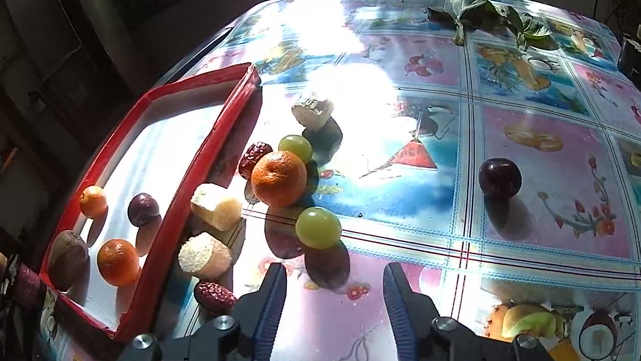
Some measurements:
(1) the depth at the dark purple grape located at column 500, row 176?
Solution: The depth at the dark purple grape located at column 500, row 176 is 14.3 centimetres.
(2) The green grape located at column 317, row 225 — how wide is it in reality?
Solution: The real width of the green grape located at column 317, row 225 is roughly 2.5 centimetres.
